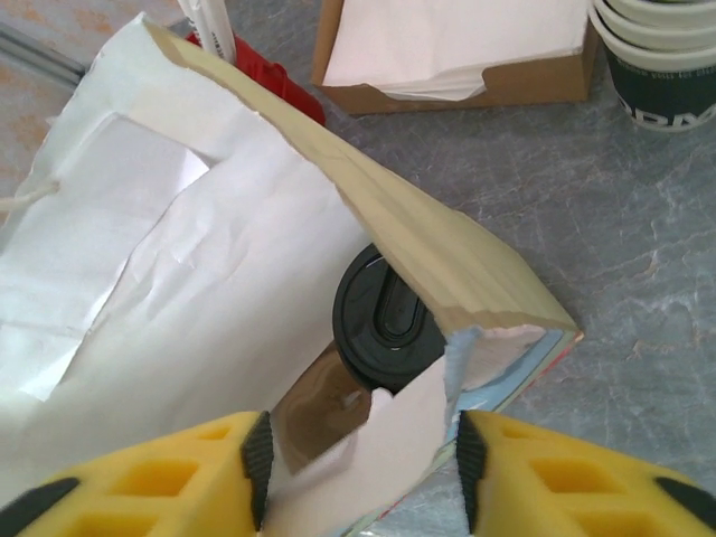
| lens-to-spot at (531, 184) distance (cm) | 31.5 |
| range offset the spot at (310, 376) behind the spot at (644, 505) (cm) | 27.3 |
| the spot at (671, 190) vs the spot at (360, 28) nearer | spot at (671, 190) |
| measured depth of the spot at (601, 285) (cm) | 28.3 |
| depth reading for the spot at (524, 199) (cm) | 31.6 |
